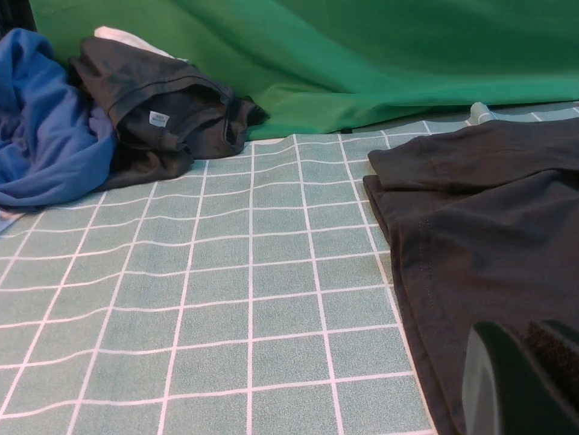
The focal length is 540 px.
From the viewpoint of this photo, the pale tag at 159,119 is 21.9 in away.
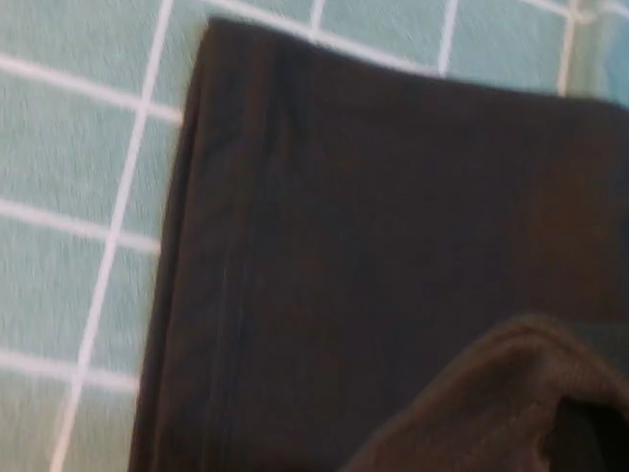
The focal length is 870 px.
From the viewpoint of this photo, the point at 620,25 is 12.6 in away.
